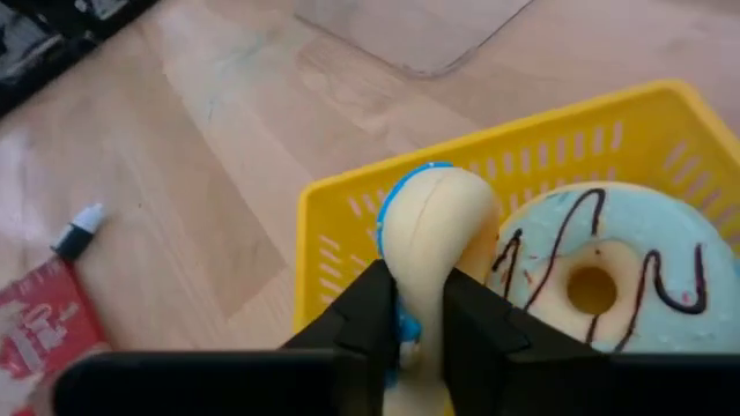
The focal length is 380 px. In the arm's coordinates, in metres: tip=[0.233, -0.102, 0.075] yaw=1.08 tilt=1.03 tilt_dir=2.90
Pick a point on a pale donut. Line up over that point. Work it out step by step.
Pale donut: pixel (613, 227)
Where the gripper would land: (408, 274)
Gap right in the image ≈ 0.063 m
Gap up in the image ≈ 0.019 m
Image right, in the arm's axes = (cos(yaw), sin(yaw)) = (cos(1.08), sin(1.08)) = (0.471, 0.882)
Image up, in the arm's axes = (-sin(yaw), cos(yaw)) = (-0.882, 0.471)
Move = gap right * image right + gap up * image up = 0.063 * (0.471, 0.882) + 0.019 * (-0.882, 0.471) = (0.013, 0.065) m
Target = tip + move = (0.233, -0.102) + (0.013, 0.065) = (0.246, -0.037) m
Distance to move = sqrt(0.013^2 + 0.065^2) = 0.066 m
Lined up before moving (within 0.02 m)? 0.066 >= 0.02, so no
